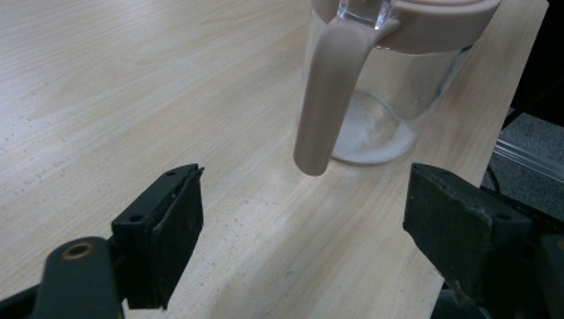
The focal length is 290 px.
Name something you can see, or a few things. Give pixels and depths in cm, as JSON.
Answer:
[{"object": "pink handle", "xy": [329, 93], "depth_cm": 10.6}]

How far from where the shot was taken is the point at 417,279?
0.135m

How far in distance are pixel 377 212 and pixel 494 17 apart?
12.68 inches

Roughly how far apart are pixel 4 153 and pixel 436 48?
225mm

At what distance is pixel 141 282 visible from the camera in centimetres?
6.6

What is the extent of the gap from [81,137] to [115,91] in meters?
0.045

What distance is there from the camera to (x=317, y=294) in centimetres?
12.8

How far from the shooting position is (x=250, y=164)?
0.171m

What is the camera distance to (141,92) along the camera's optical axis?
0.666 ft

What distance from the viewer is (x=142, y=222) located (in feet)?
0.206

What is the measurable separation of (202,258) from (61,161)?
10.1cm

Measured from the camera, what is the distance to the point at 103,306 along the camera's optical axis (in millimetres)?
48

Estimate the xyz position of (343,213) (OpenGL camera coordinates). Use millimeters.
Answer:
(33, -29, -155)

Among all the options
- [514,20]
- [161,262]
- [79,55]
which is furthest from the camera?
[514,20]

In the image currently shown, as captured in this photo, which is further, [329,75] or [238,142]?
[238,142]

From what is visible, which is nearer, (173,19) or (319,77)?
(319,77)

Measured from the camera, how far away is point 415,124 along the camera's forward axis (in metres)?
0.162

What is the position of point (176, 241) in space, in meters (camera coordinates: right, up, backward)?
(-0.028, -0.022, -0.077)
